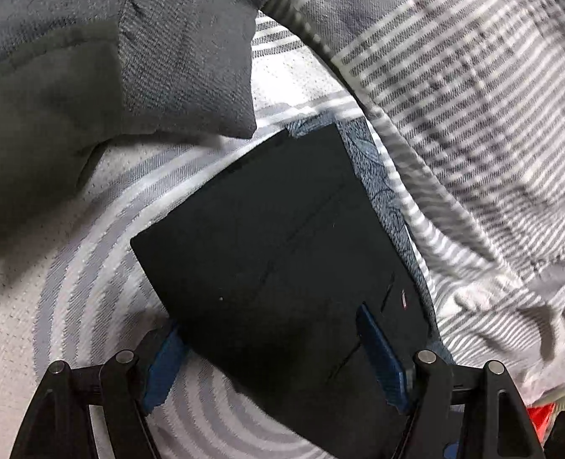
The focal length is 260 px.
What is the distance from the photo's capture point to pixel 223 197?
0.118m

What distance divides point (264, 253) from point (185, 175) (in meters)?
0.056

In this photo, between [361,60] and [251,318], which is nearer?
[251,318]

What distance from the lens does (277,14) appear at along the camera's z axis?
17.6 centimetres

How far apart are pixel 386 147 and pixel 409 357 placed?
21.5 cm

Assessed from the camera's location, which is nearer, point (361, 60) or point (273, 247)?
point (273, 247)

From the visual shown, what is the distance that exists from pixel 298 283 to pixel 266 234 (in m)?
0.031

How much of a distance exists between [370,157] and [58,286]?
8.54 inches

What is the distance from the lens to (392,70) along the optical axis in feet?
0.597

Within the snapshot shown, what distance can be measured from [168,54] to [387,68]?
197 millimetres

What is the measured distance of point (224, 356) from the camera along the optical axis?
0.361 ft

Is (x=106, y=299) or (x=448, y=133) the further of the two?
(x=448, y=133)

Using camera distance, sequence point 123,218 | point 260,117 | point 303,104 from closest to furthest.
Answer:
point 123,218 < point 260,117 < point 303,104

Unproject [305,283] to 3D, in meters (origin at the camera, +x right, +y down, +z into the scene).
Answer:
(0.013, 0.029, 0.135)

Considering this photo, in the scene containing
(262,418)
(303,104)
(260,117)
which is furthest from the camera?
(303,104)

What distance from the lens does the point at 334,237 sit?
0.153 m

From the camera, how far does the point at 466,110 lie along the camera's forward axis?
0.576ft

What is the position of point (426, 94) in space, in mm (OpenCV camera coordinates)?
(132, -123, 184)

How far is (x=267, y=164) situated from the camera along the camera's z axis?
0.134m

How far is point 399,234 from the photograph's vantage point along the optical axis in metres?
0.205

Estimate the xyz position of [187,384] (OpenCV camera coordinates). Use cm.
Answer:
(-4.4, 7.3, 9.9)

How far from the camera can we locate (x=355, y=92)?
213 millimetres

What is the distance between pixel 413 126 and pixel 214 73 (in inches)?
7.93
